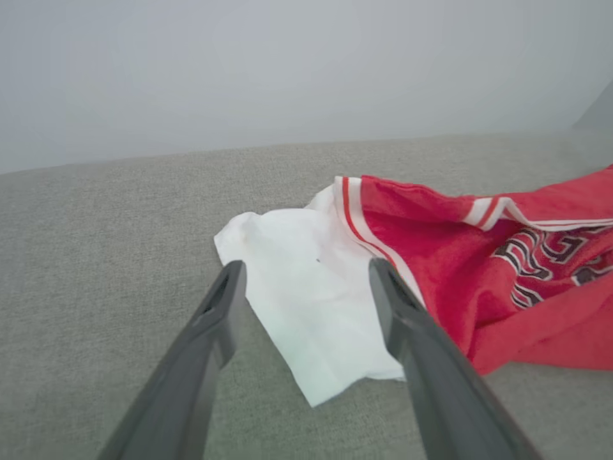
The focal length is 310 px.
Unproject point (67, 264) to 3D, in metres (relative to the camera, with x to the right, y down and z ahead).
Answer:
(-0.181, 0.026, 0.236)

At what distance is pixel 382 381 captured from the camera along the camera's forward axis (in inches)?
7.56

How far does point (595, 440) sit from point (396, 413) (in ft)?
0.40

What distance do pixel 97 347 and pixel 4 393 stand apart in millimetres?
54

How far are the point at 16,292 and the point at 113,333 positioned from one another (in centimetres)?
8.7

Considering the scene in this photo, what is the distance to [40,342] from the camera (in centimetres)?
19.7

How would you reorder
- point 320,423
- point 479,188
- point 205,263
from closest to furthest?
point 320,423
point 205,263
point 479,188

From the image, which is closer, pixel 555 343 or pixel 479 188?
pixel 555 343

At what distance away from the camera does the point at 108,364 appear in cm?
19.0

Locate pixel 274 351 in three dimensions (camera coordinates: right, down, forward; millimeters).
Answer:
(-20, 76, 200)

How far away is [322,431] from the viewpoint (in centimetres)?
17.4

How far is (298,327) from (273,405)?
1.78 inches

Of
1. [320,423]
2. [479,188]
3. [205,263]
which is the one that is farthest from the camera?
[479,188]

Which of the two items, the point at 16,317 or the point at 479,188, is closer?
the point at 16,317

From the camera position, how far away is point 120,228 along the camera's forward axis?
10.23 inches

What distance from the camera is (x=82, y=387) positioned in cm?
18.2

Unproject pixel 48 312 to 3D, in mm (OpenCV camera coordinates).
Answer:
(-174, 56, 210)

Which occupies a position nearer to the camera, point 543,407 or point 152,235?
point 543,407

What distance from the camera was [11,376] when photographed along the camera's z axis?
18.4 centimetres

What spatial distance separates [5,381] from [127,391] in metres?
0.08

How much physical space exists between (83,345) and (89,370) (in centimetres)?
1.8

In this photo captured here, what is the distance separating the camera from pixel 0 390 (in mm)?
179

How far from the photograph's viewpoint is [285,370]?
0.19m
